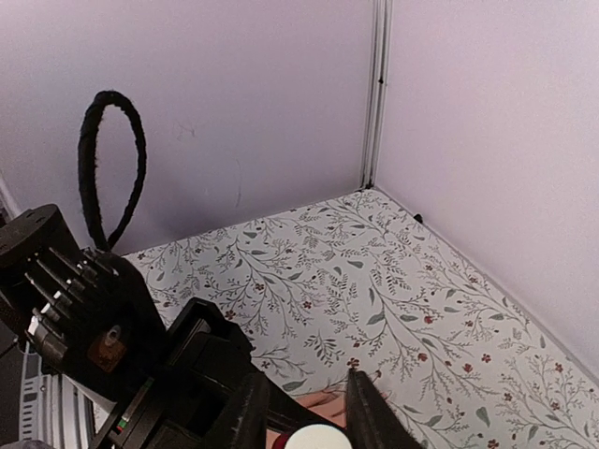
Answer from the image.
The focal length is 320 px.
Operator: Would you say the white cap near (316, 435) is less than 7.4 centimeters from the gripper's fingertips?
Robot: yes
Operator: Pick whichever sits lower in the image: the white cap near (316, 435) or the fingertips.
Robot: the white cap near (316, 435)
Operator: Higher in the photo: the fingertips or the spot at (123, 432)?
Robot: the fingertips
